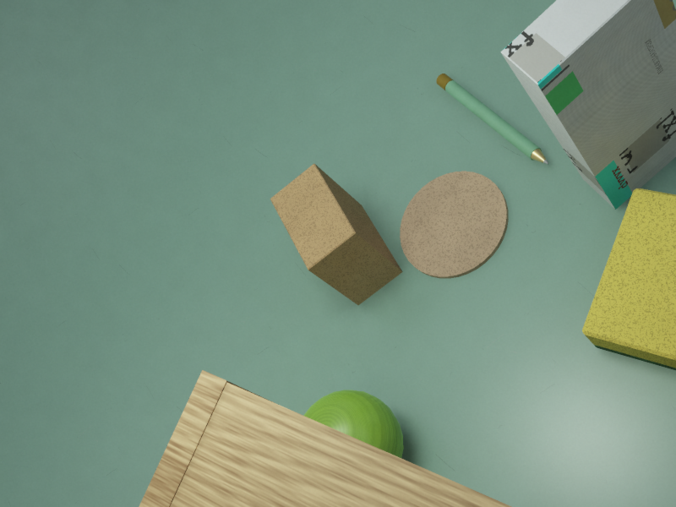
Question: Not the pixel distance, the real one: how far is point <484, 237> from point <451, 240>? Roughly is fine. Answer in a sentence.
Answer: The real-world distance between point <484, 237> and point <451, 240> is approximately 3 centimetres.

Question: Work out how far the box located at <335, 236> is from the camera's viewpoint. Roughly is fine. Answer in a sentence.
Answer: The depth of the box located at <335, 236> is 69 centimetres.

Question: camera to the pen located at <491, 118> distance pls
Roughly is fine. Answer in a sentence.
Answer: From where the picture was taken, the pen located at <491, 118> is about 74 centimetres away.

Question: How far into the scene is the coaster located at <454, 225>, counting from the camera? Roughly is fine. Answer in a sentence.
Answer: The distance from the camera to the coaster located at <454, 225> is 73 centimetres.

